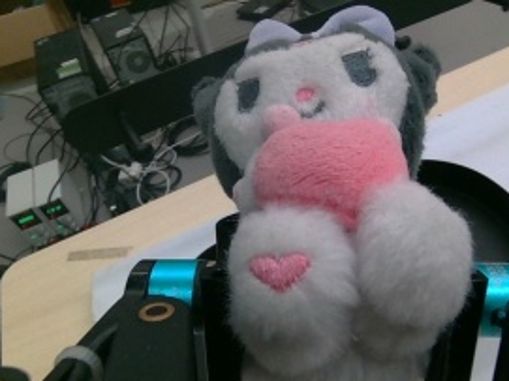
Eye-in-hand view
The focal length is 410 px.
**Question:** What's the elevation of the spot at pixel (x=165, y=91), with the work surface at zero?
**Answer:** Approximately 7.8 inches

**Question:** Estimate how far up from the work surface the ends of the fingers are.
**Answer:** Approximately 8.0 inches

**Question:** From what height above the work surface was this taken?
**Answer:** Approximately 11.6 inches

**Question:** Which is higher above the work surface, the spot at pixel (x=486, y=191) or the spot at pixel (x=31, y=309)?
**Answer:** The spot at pixel (x=486, y=191)

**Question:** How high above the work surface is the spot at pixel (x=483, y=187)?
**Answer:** Approximately 1.0 inches

